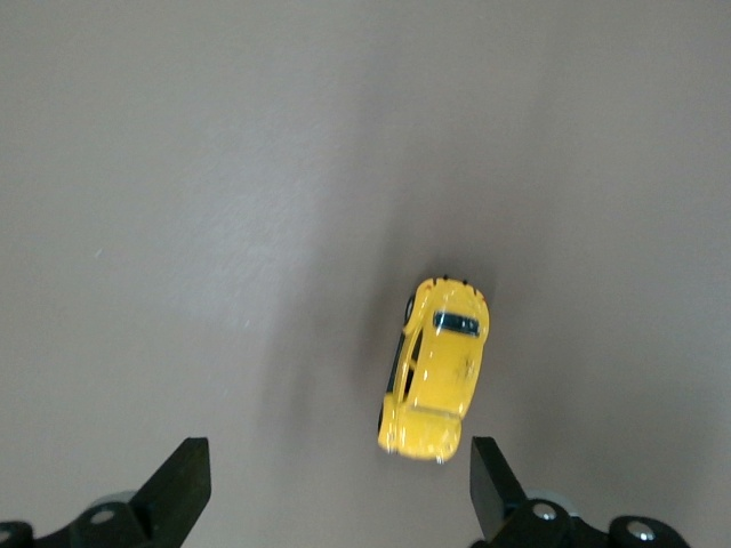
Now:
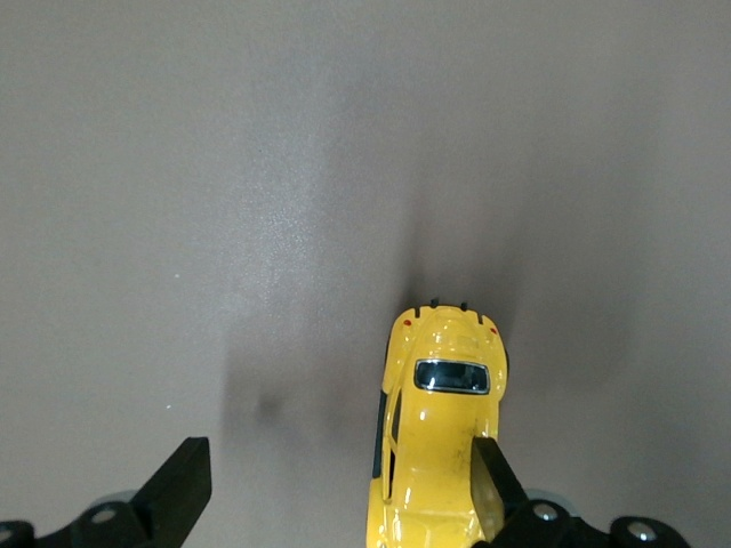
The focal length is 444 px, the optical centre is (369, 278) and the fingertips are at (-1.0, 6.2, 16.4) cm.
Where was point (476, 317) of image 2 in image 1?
[472, 290]
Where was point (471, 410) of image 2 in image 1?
[466, 346]
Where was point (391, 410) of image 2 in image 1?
[412, 342]
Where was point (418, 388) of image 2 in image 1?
[434, 329]
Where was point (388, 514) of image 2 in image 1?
[399, 411]
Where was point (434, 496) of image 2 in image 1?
[436, 400]
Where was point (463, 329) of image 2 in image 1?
[463, 295]
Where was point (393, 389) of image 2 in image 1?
[415, 330]
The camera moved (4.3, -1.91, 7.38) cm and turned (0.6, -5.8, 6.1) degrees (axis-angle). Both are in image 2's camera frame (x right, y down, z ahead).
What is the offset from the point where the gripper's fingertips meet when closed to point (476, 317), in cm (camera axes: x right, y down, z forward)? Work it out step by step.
In image 1: (472, 290)
Lens distortion: small
With the camera's turn undone = (472, 290) rotated by (-0.6, 5.8, -6.1) degrees = (522, 281)
Parallax in x = 522 − 476 = 46 px
Pixels from centre = 522 − 369 = 153 px
Depth = (focal length × move right − pixels from centre × move ahead) / parallax = (444 × 4.3 − 153 × 7.38) / 46 = (1909.2 − 1129.14) / 46 = 780.06 / 46 = 17.0 cm
Right of the camera = (x − centre x) × depth / focal length = (476 − 369) × 17.0 / 444 = 4.1 cm
Down from the camera = (y − centre y) × depth / focal length = (317 − 278) × 17.0 / 444 = 1.5 cm
Offset = (right, down, depth) − fingertips = (4.1, 1.5, 17.0) − (-1.0, 6.2, 16.4) = (5.1, -4.7, 0.6) cm
Between the fingers? no
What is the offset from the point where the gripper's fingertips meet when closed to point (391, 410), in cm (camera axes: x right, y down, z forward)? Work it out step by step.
In image 1: (412, 342)
Lens distortion: small
With the camera's turn undone = (412, 342) rotated by (-0.6, 5.8, -6.1) degrees = (465, 340)
Parallax in x = 465 − 391 = 74 px
Pixels from centre = 465 − 369 = 96 px
Depth = (focal length × move right − pixels from centre × move ahead) / parallax = (444 × 4.3 − 96 × 7.38) / 74 = (1909.2 − 708.48) / 74 = 1200.72 / 74 = 16.2 cm
Right of the camera = (x − centre x) × depth / focal length = (391 − 369) × 16.2 / 444 = 0.8 cm
Down from the camera = (y − centre y) × depth / focal length = (410 − 278) × 16.2 / 444 = 4.8 cm
Offset = (right, down, depth) − fingertips = (0.8, 4.8, 16.2) − (-1.0, 6.2, 16.4) = (1.8, -1.4, -0.2) cm
Between the fingers? maybe
